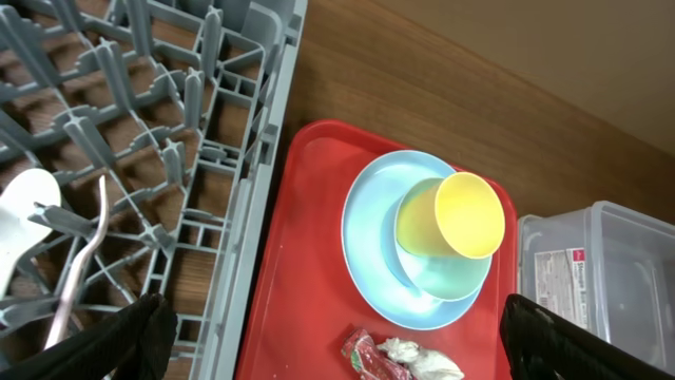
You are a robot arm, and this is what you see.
Estimate the distance from the camera to the point at x=35, y=136. A rough figure will do.
About 10 inches
Which is farther away in this picture, the white spoon at pixel x=21, y=228 or the mint bowl at pixel x=448, y=271?
The mint bowl
Tell me the distance between the camera and the point at x=329, y=117. A rough figure will do.
About 15 inches
I want to know how far the white spoon at pixel x=21, y=228 is from the mint bowl at pixel x=448, y=271. A rough figure will do.
About 14 inches
